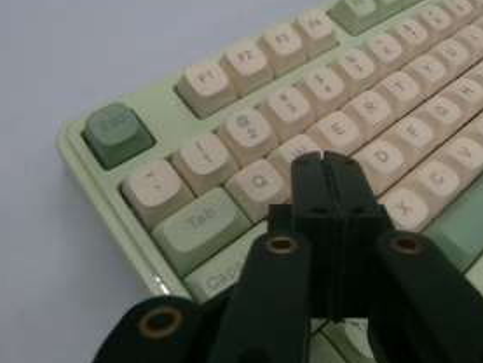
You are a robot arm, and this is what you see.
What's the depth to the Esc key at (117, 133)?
12.8 centimeters
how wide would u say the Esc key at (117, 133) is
2.0 centimeters
